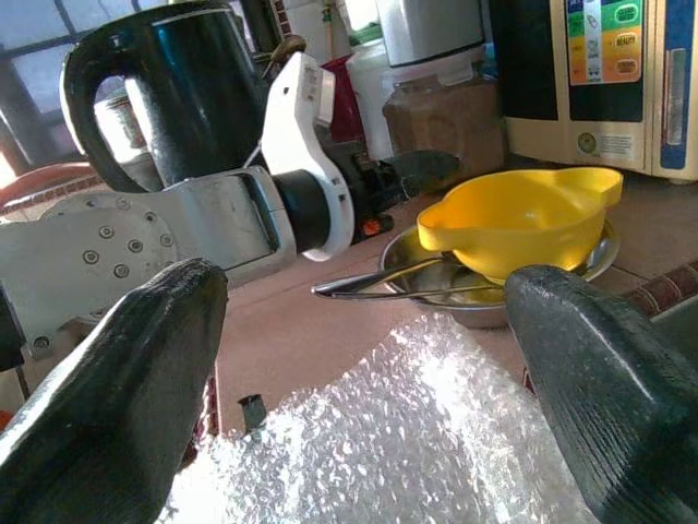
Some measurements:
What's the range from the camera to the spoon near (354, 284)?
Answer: 12.9in
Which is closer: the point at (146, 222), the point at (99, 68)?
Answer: the point at (146, 222)
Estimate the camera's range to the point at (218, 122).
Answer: 18.6in
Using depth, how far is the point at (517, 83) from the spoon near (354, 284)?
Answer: 12.2in
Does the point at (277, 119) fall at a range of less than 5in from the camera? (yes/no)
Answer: no
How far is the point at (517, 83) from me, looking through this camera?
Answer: 18.5in
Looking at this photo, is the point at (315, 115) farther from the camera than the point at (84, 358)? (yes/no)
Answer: yes
